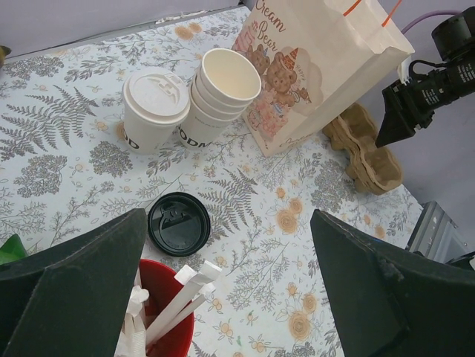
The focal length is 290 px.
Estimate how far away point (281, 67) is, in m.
0.465
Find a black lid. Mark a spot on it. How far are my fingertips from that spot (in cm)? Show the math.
Where the fingertips would meet: at (228, 216), depth: about 14.9 cm
Black lid: at (179, 219), depth: about 42.5 cm
Ahead = object depth - fingertip depth = 42.5 - 14.9 = 27.6 cm
Right of the fingertips: about -7.5 cm
Down from the fingertips: about 3.7 cm
Total distance = sqrt(ahead^2 + right^2 + down^2) = sqrt(27.6^2 + (-7.5)^2 + 3.7^2) = 28.8 cm
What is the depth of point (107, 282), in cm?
10.4
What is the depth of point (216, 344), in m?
0.393
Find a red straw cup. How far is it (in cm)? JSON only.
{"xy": [157, 278], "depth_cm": 28.9}
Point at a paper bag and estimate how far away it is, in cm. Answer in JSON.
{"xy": [319, 53], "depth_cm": 40.6}
